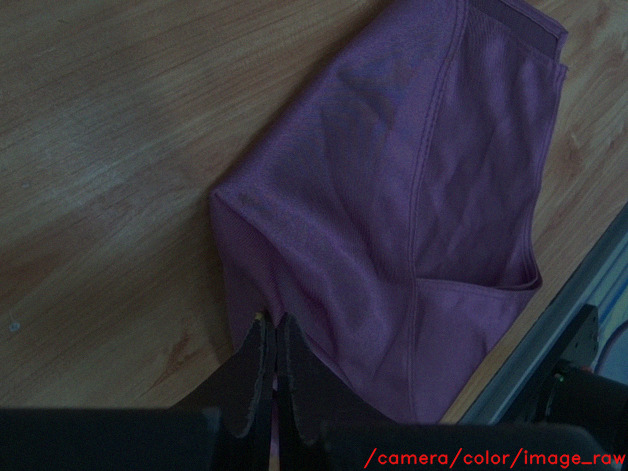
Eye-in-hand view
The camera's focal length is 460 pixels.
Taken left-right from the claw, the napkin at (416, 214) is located 0.075 m right.
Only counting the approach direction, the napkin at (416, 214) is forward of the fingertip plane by 0.102 m.
